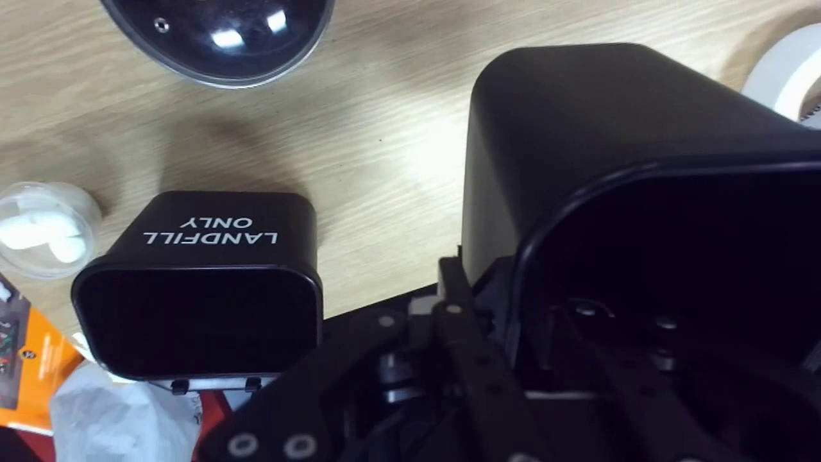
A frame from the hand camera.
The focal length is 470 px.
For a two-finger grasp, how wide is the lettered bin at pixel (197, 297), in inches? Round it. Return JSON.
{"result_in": 7}
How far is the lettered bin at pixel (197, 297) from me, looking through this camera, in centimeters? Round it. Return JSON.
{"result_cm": 50}
